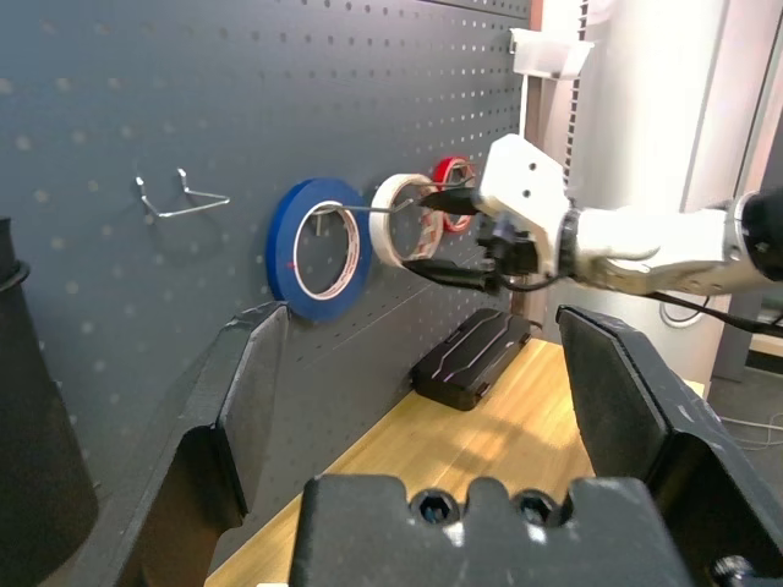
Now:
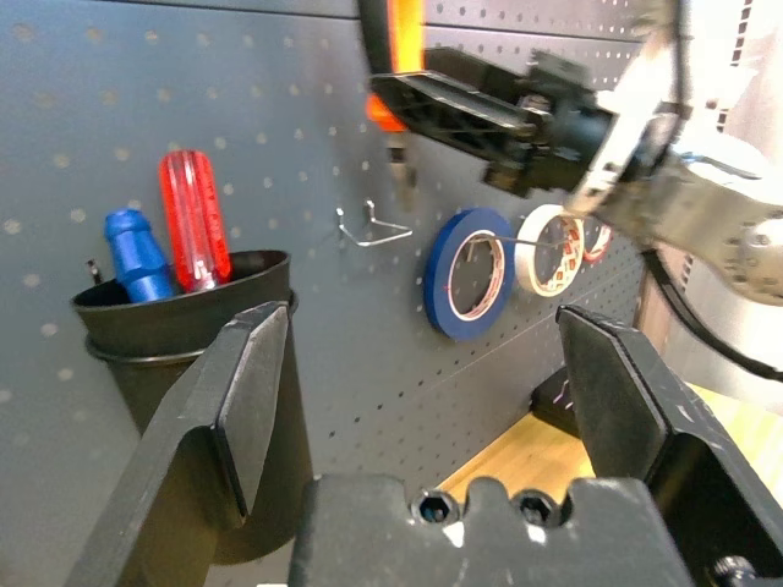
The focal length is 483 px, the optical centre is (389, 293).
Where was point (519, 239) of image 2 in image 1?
[372, 208]
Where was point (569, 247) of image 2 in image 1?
[428, 219]
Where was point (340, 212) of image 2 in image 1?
[140, 181]
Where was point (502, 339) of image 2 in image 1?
[370, 317]
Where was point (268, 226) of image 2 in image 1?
[36, 199]
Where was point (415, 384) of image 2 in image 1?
hidden
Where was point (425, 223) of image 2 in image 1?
[258, 195]
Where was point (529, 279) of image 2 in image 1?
[386, 252]
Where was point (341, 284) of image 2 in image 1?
[156, 266]
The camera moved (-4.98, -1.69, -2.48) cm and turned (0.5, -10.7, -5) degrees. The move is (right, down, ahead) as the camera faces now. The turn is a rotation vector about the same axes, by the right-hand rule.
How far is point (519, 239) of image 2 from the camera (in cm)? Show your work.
In image 1: (372, 208)
Lens distortion: small
Without the rotation = (372, 208) rotated by (-0.5, 10.7, 5) degrees = (470, 214)
Shift in x = 470 − 519 = -49 px
Pixels from centre = 470 − 389 = 81 px
Depth = (focal length × move right − pixels from centre × move ahead) ÷ shift = (483 × (-4.98) − 81 × (-2.48)) ÷ (-49) = (-2405.34 − (-200.88)) ÷ (-49) = -2204.46 ÷ (-49) = 45.0 cm
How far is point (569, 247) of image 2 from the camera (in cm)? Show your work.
In image 1: (428, 219)
Lens distortion: small
Without the rotation = (428, 219) rotated by (-0.5, 10.7, 5) degrees = (528, 229)
Shift in x = 528 − 569 = -41 px
Pixels from centre = 528 − 389 = 139 px
Depth = (focal length × move right − pixels from centre × move ahead) ÷ shift = (483 × (-4.98) − 139 × (-2.48)) ÷ (-41) = (-2405.34 − (-344.72)) ÷ (-41) = -2060.62 ÷ (-41) = 50.3 cm
